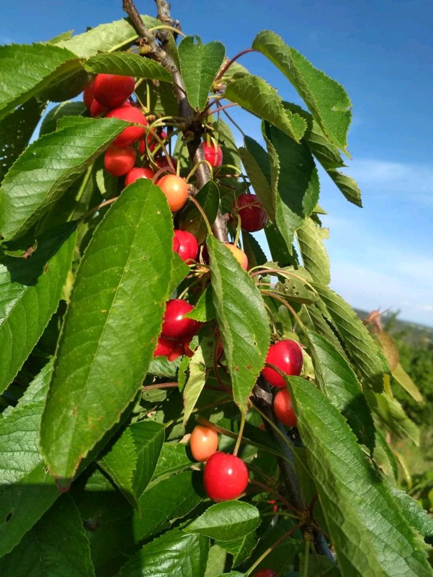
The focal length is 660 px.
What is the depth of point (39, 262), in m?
0.288
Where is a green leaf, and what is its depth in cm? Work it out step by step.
Pixel: (108, 327)
Edge pixels: (59, 476), (151, 183)
Size in the image = √((151 − 59)² + (476 − 183)²) = 307 px
True size ≈ 10.2 cm
Distance = focal length × true size / size in the image = 660 × 10.2 / 307 = 21.9 cm
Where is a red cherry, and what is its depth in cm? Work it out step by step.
Pixel: (224, 476)
Edge pixels: (222, 500), (226, 453)
Size in the image = √((226 − 222)² + (500 − 453)²) = 47 px
True size ≈ 2.0 cm
Distance = focal length × true size / size in the image = 660 × 2.0 / 47 = 28.1 cm
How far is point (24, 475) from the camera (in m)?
0.262
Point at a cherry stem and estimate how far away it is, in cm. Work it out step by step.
Pixel: (239, 435)
Edge pixels: (235, 456), (243, 413)
Size in the image = √((243 − 235)² + (456 − 413)²) = 44 px
True size ≈ 1.9 cm
Distance = focal length × true size / size in the image = 660 × 1.9 / 44 = 28.5 cm
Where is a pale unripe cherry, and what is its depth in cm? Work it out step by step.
Pixel: (203, 442)
Edge pixels: (200, 461), (206, 427)
Size in the image = √((206 − 200)² + (461 − 427)²) = 35 px
True size ≈ 1.6 cm
Distance = focal length × true size / size in the image = 660 × 1.6 / 35 = 30.2 cm
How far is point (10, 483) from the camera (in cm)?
25.9
